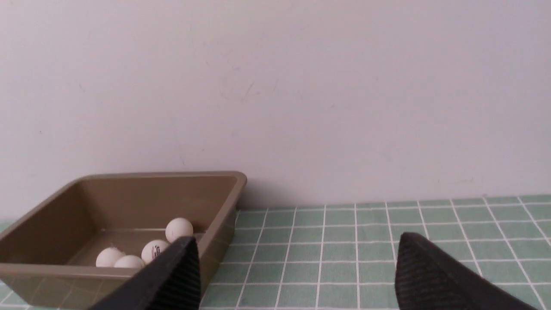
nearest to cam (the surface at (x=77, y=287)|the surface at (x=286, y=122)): The surface at (x=77, y=287).
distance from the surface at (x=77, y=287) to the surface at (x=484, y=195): 580 millimeters.
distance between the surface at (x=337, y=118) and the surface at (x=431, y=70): 141 millimeters.
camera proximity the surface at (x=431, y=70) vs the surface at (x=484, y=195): The surface at (x=431, y=70).
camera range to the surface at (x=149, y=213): 641 millimeters.
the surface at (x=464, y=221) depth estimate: 563 millimeters.
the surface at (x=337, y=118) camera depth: 577 millimeters.
